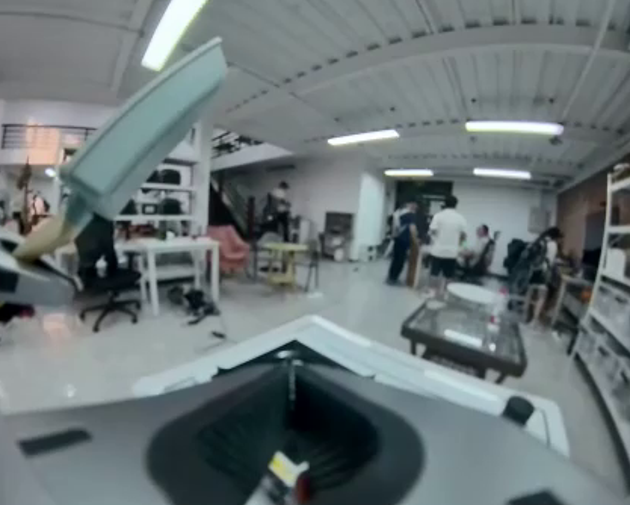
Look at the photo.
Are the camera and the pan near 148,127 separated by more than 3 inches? yep
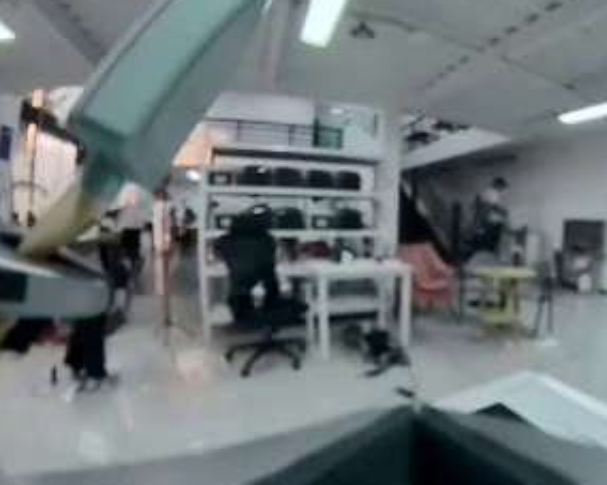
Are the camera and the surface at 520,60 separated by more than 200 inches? nope
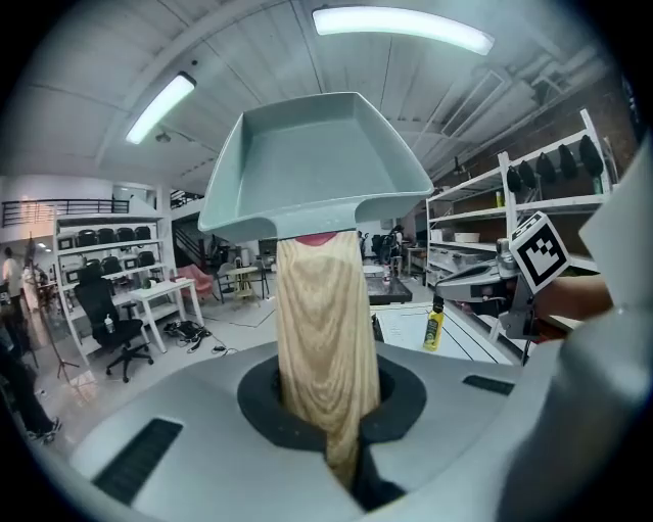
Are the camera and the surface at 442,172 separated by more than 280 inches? nope
